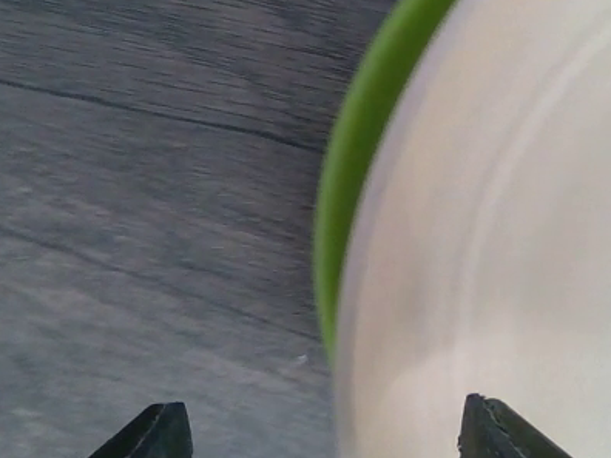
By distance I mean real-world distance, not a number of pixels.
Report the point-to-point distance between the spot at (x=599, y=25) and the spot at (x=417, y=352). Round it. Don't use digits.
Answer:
seven centimetres
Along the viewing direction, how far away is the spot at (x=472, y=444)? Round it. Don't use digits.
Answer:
nine centimetres
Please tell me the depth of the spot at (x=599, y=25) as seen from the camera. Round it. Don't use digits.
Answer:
eleven centimetres
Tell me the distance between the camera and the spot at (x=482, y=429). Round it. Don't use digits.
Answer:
eight centimetres
